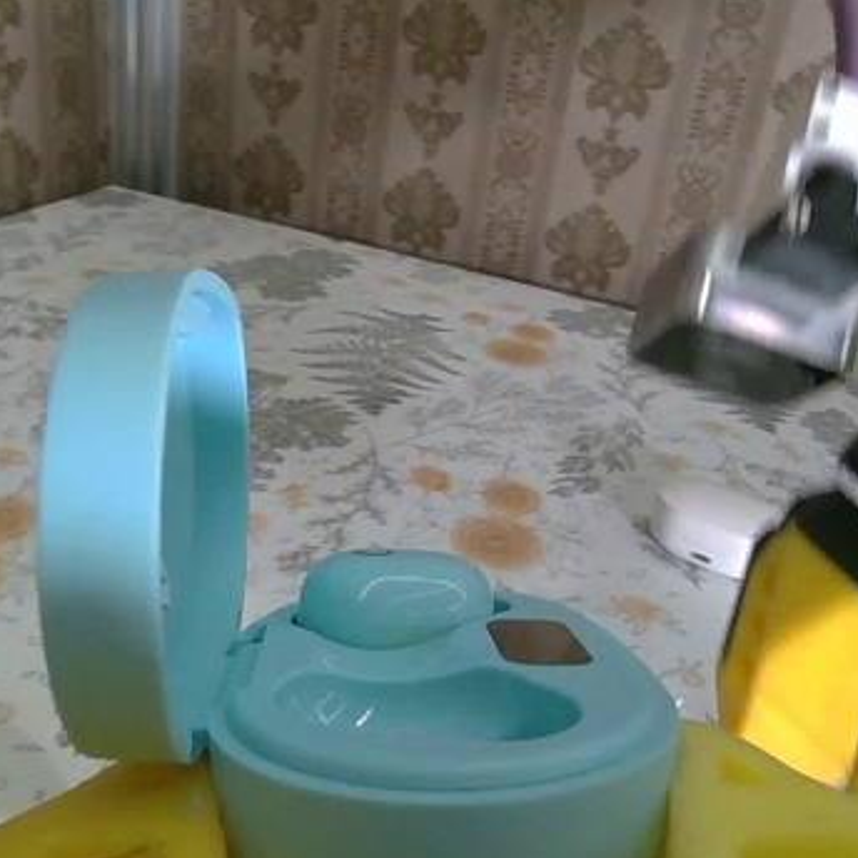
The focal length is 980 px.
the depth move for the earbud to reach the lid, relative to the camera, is closer
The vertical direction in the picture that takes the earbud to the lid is up.
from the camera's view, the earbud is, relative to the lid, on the right.
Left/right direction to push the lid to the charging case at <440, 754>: right.
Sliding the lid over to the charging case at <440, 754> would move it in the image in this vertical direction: down.
